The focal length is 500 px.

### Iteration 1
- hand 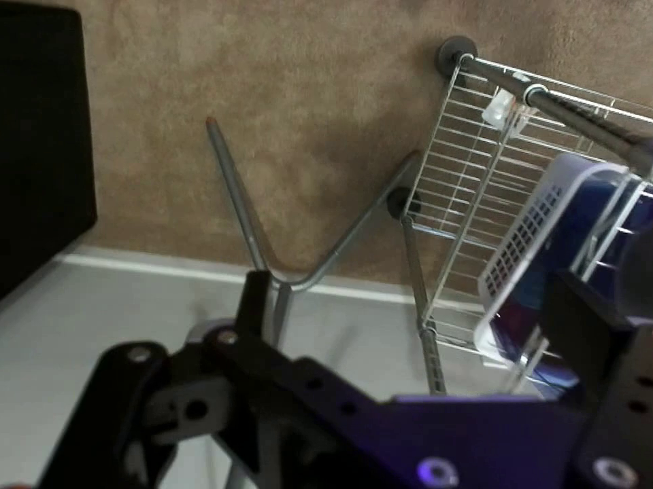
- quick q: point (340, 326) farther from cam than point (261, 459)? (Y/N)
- Y
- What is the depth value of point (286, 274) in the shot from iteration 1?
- 1.56 m

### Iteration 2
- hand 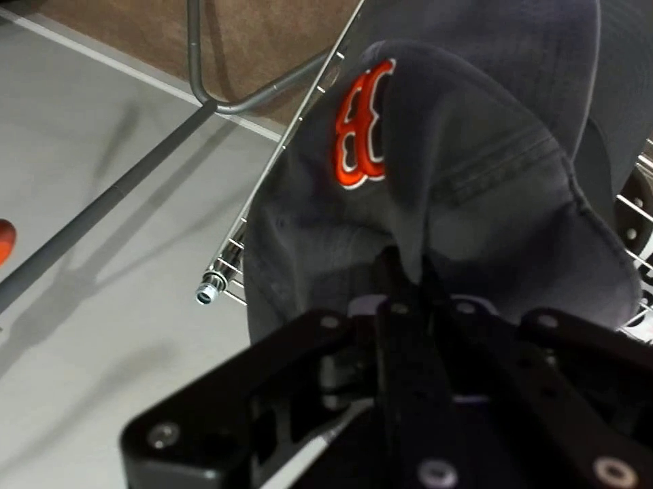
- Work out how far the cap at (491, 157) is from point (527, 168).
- 0.01 m
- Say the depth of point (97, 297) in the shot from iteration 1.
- 1.34 m
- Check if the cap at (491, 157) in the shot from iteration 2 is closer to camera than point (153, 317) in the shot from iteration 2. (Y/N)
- Y
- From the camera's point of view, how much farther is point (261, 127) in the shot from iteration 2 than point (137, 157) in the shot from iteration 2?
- 0.28 m
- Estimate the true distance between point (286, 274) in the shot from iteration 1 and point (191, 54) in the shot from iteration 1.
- 0.68 m
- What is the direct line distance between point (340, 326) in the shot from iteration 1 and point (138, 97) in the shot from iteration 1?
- 0.83 m
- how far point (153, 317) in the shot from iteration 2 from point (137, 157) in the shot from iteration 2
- 0.48 m
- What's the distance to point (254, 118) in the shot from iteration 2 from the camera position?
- 1.45 m
